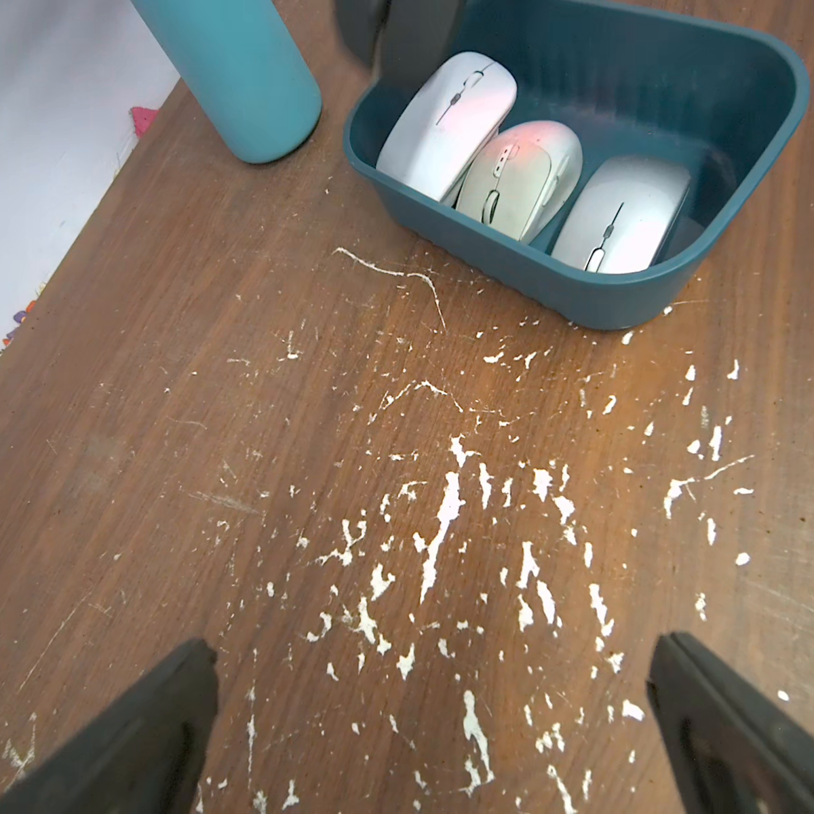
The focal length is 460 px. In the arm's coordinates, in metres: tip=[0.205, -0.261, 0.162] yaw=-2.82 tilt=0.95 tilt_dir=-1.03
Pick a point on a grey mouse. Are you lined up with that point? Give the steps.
Grey mouse: pixel (616, 230)
Spot straight below the gripper: (512, 644)
Gap right in the image ≈ 0.079 m
Gap up in the image ≈ 0.200 m
Image right, in the arm's axes = (cos(yaw), sin(yaw)) = (cos(-2.82), sin(-2.82)) = (-0.949, -0.316)
Image up, in the arm's axes = (-sin(yaw), cos(yaw)) = (0.316, -0.949)
Move = gap right × image right + gap up × image up = 0.079 × (-0.949, -0.316) + 0.200 × (0.316, -0.949) = (-0.012, -0.215) m
Target = tip + move = (0.205, -0.261) + (-0.012, -0.215) = (0.193, -0.476) m
Distance to move = √((-0.012)² + (-0.215)²) = 0.215 m
Lined up (within 0.02 m)? 0.215 ≥ 0.02, so no
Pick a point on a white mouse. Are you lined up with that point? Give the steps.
White mouse: pixel (452, 117)
Spot straight below the gripper: (512, 644)
Gap right in the image ≈ -0.007 m
Gap up in the image ≈ 0.290 m
Image right, in the arm's axes = (cos(yaw), sin(yaw)) = (cos(-2.82), sin(-2.82)) = (-0.949, -0.316)
Image up, in the arm's axes = (-sin(yaw), cos(yaw)) = (0.316, -0.949)
Move = gap right × image right + gap up × image up = -0.007 × (-0.949, -0.316) + 0.290 × (0.316, -0.949) = (0.098, -0.273) m
Target = tip + move = (0.205, -0.261) + (0.098, -0.273) = (0.303, -0.534) m
Distance to move = √(0.098² + (-0.273)²) = 0.290 m
Lined up (within 0.02 m)? 0.290 ≥ 0.02, so no
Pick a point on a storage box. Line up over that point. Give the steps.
Storage box: pixel (679, 89)
Spot straight below the gripper: (512, 644)
Gap right in the image ≈ 0.130 m
Gap up in the image ≈ 0.287 m
Image right, in the arm's axes = (cos(yaw), sin(yaw)) = (cos(-2.82), sin(-2.82)) = (-0.949, -0.316)
Image up, in the arm's axes = (-sin(yaw), cos(yaw)) = (0.316, -0.949)
Move = gap right × image right + gap up × image up = 0.130 × (-0.949, -0.316) + 0.287 × (0.316, -0.949) = (-0.033, -0.313) m
Target = tip + move = (0.205, -0.261) + (-0.033, -0.313) = (0.172, -0.574) m
Distance to move = √((-0.033)² + (-0.313)²) = 0.315 m
Lined up to begin with (within 0.02 m)? 0.315 ≥ 0.02, so no
